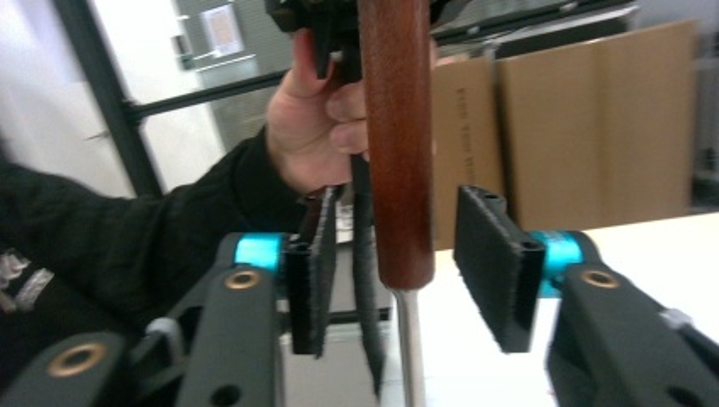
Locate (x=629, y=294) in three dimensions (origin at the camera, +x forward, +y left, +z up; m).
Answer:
(0.064, -0.048, -0.016)

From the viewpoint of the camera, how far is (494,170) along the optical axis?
5.477 ft

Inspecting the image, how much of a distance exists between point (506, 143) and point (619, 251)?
1.309m

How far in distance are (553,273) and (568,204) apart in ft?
6.095

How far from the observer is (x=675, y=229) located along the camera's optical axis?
0.492 m

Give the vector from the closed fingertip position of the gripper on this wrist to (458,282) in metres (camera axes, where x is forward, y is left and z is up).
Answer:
(0.375, -0.123, -0.098)

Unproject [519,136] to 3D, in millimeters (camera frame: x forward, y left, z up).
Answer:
(1626, -711, 295)

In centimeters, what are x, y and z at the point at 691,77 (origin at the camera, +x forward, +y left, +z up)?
(148.9, -134.9, 51.2)

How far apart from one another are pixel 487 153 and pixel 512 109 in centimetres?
21.7

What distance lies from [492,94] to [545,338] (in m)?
1.455

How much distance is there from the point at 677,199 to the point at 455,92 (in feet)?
3.752

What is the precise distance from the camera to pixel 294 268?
7.8 centimetres

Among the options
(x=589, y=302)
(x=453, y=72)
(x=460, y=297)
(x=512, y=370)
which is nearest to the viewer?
(x=589, y=302)

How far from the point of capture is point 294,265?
0.254 ft

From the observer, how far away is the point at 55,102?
1622 mm

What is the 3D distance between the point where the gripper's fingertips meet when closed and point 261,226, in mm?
233

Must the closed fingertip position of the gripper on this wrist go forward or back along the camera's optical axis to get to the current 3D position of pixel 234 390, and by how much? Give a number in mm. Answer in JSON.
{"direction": "back", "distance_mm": 65}

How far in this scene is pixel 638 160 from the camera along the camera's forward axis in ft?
5.248

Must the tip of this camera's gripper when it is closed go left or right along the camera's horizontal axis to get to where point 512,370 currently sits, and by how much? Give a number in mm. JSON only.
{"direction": "right", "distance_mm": 131}

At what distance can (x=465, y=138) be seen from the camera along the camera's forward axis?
1.518 m

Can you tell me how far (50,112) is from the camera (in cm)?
160.3

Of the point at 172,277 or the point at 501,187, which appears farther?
the point at 501,187

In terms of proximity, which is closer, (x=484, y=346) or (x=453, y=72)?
(x=484, y=346)

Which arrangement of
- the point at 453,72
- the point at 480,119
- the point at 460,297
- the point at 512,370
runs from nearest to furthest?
the point at 512,370 < the point at 460,297 < the point at 453,72 < the point at 480,119

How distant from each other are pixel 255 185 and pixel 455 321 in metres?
0.268

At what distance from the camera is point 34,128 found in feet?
5.082

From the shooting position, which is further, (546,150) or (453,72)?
(546,150)
